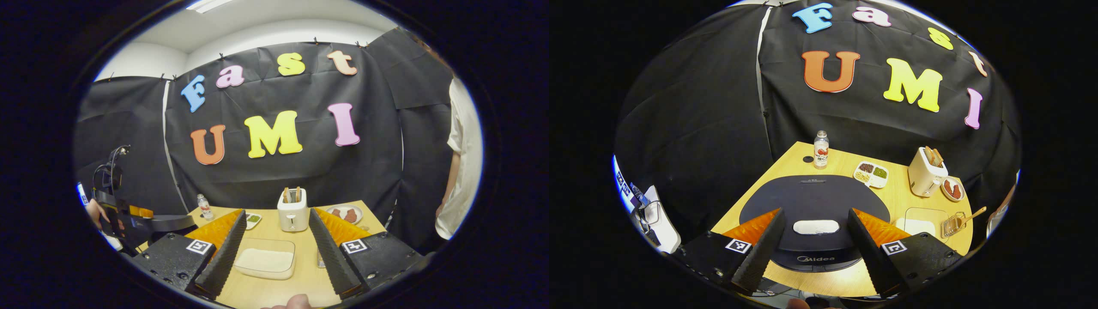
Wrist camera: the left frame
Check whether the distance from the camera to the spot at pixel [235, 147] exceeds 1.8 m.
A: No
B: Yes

A

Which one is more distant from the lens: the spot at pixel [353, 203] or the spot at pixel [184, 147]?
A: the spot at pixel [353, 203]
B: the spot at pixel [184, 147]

B

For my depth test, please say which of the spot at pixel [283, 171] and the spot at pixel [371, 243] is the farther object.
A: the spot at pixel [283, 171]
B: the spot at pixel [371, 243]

A

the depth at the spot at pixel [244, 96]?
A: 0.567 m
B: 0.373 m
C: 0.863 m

C

